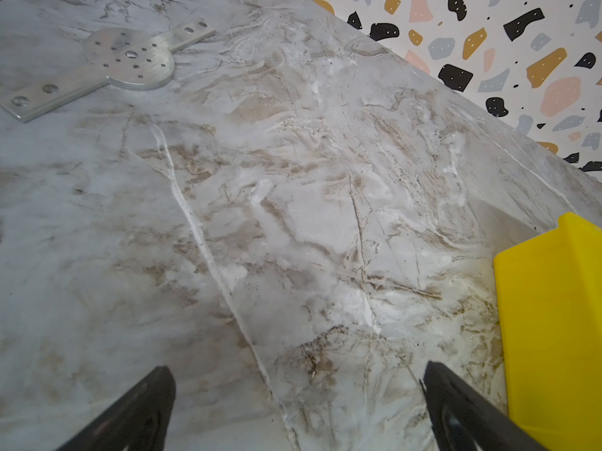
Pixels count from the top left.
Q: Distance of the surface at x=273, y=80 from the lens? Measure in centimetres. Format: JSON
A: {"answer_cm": 28.7}
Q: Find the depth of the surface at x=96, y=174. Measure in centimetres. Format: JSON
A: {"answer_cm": 17.6}
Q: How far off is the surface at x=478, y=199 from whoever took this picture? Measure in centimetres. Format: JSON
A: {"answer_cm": 32.5}
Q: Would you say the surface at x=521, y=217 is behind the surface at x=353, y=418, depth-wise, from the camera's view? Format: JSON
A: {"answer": true}
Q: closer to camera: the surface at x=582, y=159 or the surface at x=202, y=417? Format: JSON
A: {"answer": "surface at x=202, y=417"}
